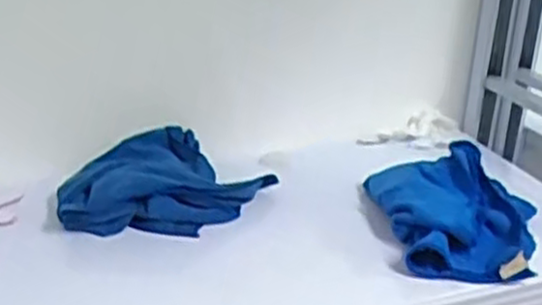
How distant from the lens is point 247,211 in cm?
91.0

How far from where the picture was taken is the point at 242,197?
3.050 ft

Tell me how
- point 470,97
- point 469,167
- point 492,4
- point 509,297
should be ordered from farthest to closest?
point 470,97 > point 492,4 > point 469,167 > point 509,297

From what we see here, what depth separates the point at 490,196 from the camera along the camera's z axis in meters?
0.85

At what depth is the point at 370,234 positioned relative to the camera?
2.910ft

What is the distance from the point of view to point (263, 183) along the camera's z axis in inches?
37.60

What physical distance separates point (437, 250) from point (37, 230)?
1.449 ft

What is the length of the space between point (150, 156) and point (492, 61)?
53.4 centimetres

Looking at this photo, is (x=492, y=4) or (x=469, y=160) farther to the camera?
(x=492, y=4)

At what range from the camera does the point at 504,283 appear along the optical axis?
78.8cm

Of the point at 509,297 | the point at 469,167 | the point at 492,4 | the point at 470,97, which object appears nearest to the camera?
the point at 509,297

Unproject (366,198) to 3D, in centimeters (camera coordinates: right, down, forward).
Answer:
(11.8, 5.8, 94.0)

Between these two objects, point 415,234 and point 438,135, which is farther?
point 438,135

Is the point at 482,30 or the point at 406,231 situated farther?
the point at 482,30

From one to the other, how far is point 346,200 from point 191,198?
204 millimetres

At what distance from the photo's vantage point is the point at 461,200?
852mm

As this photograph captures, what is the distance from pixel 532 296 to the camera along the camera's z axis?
80.6 cm

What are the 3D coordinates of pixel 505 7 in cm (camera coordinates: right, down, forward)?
(31.0, -19.2, 99.9)

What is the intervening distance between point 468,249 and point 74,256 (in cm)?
42.4

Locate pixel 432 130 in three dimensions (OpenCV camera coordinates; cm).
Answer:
(24.0, -3.3, 112.5)

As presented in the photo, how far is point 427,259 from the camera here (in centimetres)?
79.6

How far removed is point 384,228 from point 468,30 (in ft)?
1.10

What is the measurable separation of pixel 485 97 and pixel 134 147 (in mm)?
569
